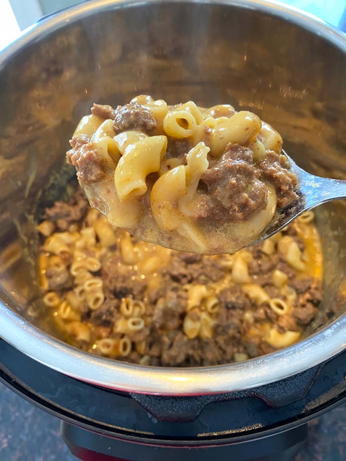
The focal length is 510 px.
Question: I'm wondering whether the browned meat near (x=233, y=187) is less wide than 1 cm.
Answer: No

Question: How far is the browned meat near (x=233, y=187) from me, looking through this camera?
Answer: 15 cm

